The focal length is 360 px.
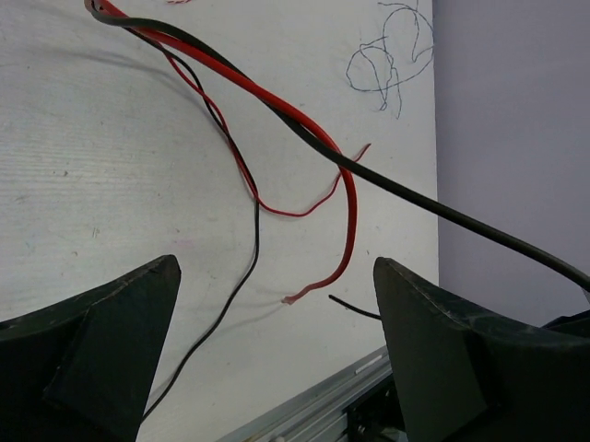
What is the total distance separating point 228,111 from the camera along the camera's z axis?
13.65 inches

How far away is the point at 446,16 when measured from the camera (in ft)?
2.408

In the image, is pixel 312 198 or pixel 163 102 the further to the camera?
pixel 312 198

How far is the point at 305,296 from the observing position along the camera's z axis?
430 mm

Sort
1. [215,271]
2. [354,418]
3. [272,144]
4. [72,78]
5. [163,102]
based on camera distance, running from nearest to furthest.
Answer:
[72,78] → [163,102] → [215,271] → [272,144] → [354,418]

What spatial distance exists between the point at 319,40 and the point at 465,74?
0.419 meters

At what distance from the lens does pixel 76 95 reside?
9.89 inches

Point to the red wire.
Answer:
(352, 204)

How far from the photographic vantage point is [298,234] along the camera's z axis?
42.1 cm

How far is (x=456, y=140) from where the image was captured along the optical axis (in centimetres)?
73.5

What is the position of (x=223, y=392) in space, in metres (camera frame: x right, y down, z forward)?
(-0.061, 0.160, 0.343)

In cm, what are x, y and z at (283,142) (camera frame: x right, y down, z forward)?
(-0.5, -9.1, 40.2)

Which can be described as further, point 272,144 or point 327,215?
point 327,215

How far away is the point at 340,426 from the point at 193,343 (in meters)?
0.282

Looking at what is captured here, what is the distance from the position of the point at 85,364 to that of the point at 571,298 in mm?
783

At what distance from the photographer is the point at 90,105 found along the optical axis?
0.845 feet

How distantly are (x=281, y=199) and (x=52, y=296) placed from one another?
0.766 ft

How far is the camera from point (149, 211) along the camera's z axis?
290 mm
